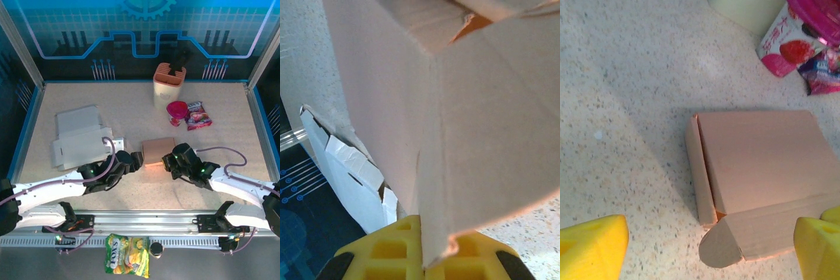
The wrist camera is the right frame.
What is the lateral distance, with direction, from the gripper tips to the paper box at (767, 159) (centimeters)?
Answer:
5.4 centimeters right to line up with the paper box at (767, 159).
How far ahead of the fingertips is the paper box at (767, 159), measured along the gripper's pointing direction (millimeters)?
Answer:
Around 125 millimeters forward.
